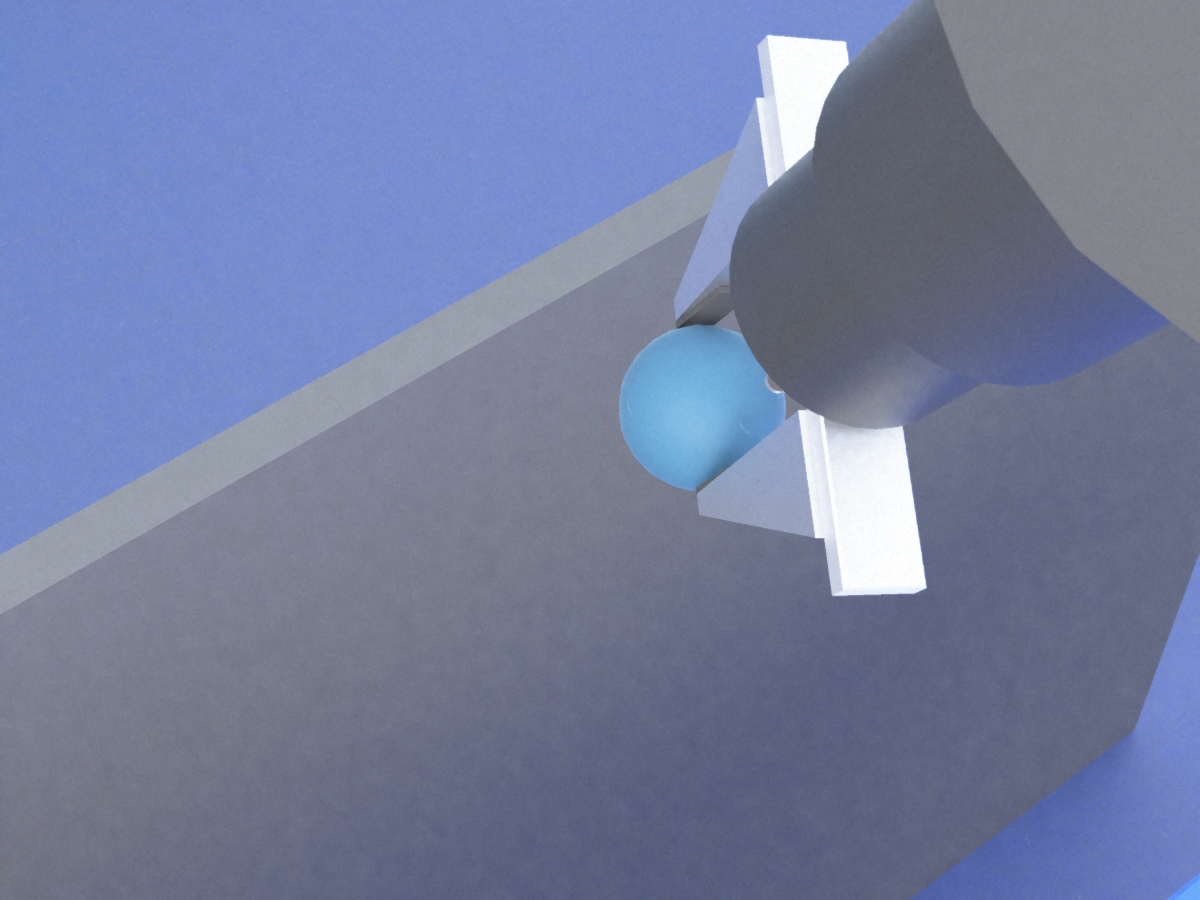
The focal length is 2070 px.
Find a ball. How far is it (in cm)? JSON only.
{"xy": [696, 404], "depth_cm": 47.7}
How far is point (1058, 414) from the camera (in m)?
1.042
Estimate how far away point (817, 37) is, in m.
1.982
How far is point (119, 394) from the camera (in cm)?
172.0
